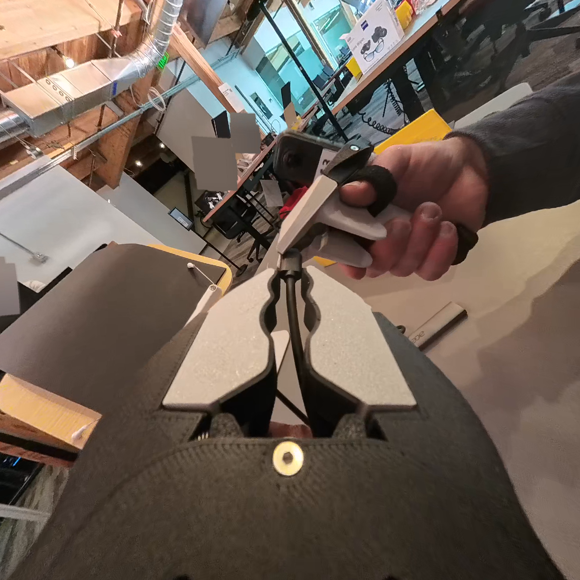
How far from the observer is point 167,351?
0.254 ft

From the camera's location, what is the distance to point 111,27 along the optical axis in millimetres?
2991

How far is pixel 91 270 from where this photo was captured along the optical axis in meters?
0.499

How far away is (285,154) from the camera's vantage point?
24.8 cm

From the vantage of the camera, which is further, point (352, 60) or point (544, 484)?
point (352, 60)

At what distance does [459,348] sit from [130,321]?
0.471 meters

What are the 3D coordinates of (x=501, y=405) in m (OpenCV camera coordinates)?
(0.183, 0.100, 0.210)

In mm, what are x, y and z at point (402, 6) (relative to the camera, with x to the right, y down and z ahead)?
(703, -1776, 1525)

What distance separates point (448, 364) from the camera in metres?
0.259

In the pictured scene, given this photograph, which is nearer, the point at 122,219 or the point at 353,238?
the point at 353,238

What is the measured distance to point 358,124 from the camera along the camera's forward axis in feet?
13.489

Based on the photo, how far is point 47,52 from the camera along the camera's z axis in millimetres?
3093

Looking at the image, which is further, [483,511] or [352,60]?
[352,60]

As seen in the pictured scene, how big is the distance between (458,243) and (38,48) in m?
4.328

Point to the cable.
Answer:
[293,314]

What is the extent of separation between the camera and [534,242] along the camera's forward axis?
0.899 feet

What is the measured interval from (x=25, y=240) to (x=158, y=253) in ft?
15.170

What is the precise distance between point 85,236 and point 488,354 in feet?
16.945
